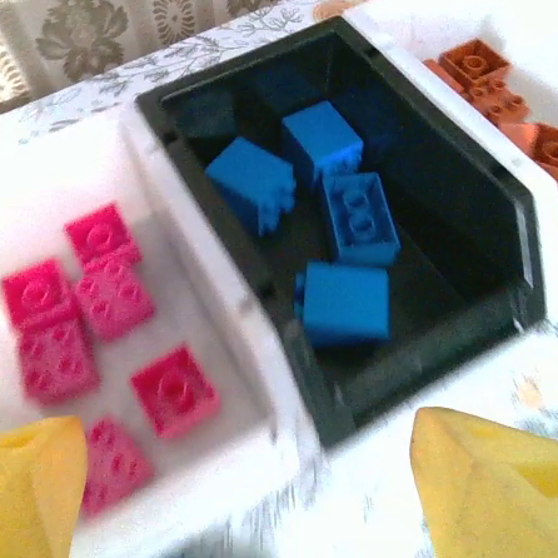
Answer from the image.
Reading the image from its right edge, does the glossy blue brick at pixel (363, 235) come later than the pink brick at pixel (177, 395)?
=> no
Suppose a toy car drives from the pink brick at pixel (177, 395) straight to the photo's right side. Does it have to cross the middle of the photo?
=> yes
